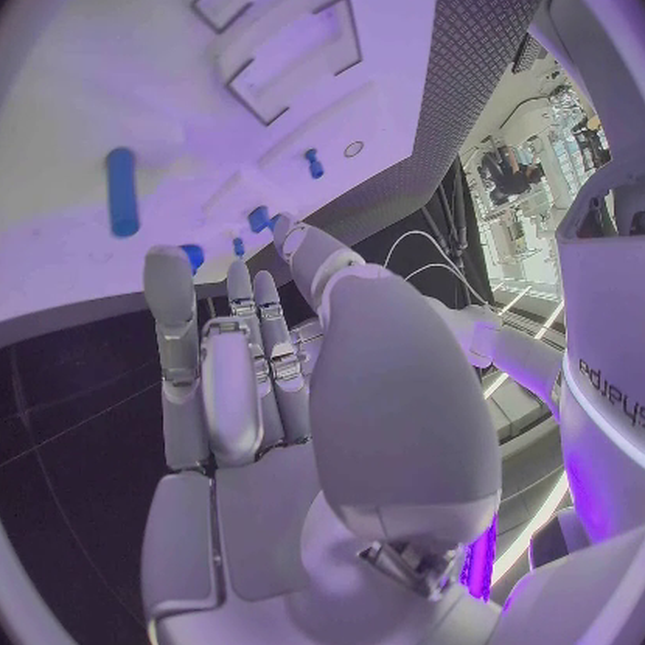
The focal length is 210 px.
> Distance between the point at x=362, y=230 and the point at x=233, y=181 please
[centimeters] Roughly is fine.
Estimated: 47 centimeters.
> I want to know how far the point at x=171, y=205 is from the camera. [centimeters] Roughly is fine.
The depth is 14 centimeters.
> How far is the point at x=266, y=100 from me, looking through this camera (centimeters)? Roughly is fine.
It's about 9 centimeters away.
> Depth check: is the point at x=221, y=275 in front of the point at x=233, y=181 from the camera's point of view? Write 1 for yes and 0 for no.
0
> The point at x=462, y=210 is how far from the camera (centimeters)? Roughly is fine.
That's 58 centimeters.
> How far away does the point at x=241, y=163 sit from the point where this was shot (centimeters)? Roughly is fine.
Roughly 15 centimeters.
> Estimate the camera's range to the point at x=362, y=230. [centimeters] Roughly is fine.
About 57 centimeters from the camera.
